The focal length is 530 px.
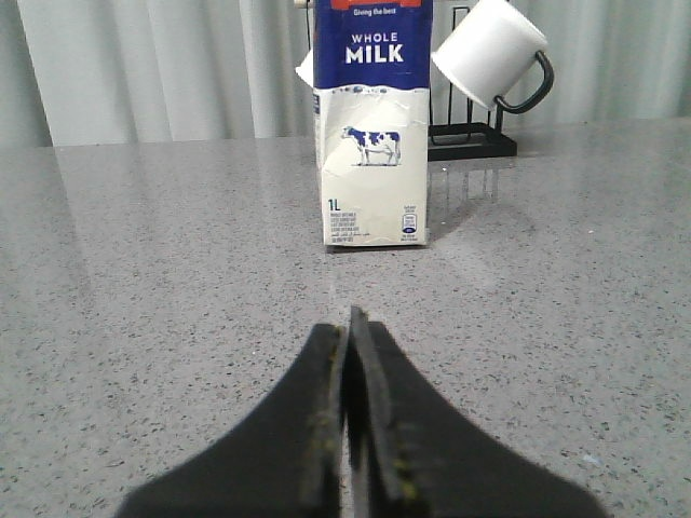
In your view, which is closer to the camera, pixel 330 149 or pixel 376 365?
pixel 376 365

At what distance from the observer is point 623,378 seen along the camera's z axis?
240mm

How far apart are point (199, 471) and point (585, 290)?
0.298 meters

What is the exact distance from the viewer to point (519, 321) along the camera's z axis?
28.8 centimetres

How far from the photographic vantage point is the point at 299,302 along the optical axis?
0.318m

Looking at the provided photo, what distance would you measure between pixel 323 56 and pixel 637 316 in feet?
0.770

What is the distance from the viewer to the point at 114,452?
0.214 meters

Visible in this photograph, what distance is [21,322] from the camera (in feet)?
1.034

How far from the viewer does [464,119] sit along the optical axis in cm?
76.0

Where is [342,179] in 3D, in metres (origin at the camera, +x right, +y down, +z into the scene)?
(-0.002, -0.038, 0.358)

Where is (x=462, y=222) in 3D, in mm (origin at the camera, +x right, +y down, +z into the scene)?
(93, -10, 425)

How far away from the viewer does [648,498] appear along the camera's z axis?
18.2cm

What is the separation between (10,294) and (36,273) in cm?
2.9

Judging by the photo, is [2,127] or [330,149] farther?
[2,127]

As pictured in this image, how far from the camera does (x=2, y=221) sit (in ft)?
1.590

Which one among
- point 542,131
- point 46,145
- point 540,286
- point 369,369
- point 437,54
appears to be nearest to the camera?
point 369,369

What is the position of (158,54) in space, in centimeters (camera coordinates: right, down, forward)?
(-25.8, -24.8, 73.1)

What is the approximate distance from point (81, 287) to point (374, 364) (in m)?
0.315

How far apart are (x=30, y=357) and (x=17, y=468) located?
0.279ft

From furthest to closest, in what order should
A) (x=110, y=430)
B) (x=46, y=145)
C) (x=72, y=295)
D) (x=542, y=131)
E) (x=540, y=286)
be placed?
(x=46, y=145)
(x=542, y=131)
(x=72, y=295)
(x=540, y=286)
(x=110, y=430)

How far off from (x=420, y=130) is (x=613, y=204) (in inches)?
8.15

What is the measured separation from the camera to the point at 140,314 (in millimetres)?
316
